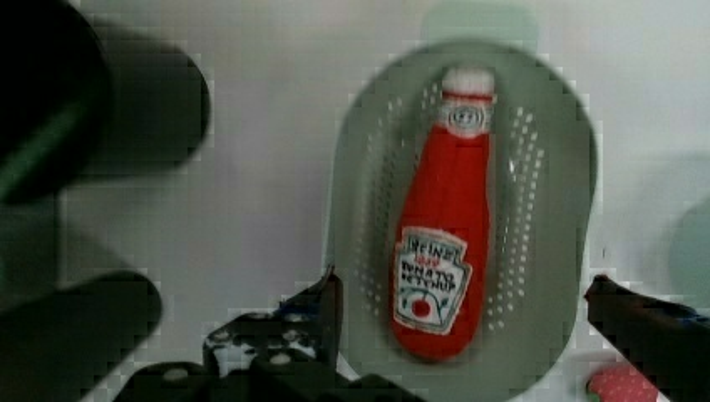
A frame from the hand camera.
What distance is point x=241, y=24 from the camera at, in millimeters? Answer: roughly 386 mm
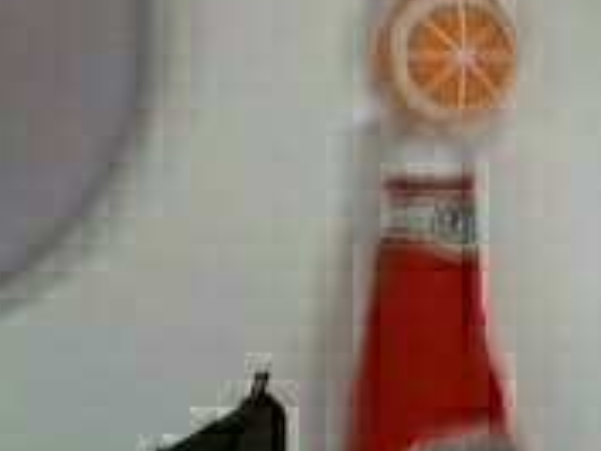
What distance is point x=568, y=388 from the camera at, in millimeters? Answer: roughly 390 mm
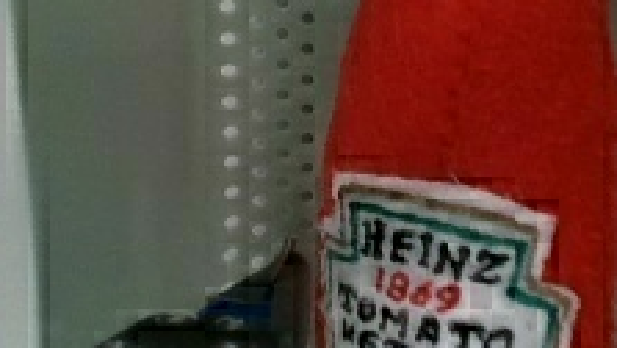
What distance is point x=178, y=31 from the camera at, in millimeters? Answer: roughly 195 mm
